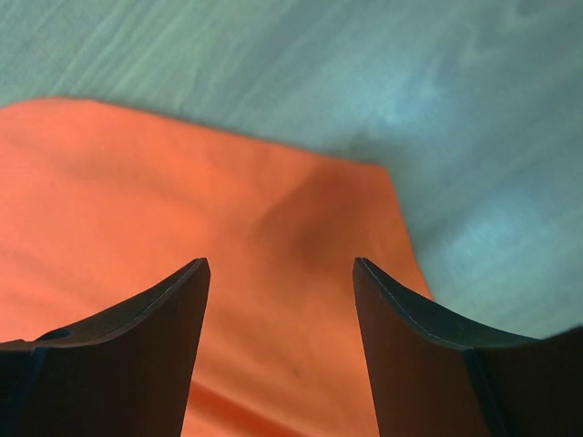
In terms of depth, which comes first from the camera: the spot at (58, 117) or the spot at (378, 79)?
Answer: The spot at (378, 79).
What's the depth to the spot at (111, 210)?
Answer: Approximately 222 mm.
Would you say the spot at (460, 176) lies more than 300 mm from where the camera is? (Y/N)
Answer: N.
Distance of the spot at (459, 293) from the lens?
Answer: Approximately 188 mm.
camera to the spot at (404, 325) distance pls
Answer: Approximately 83 mm.
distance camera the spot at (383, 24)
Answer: Approximately 173 mm.
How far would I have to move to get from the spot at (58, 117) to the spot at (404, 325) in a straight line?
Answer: Approximately 235 mm.
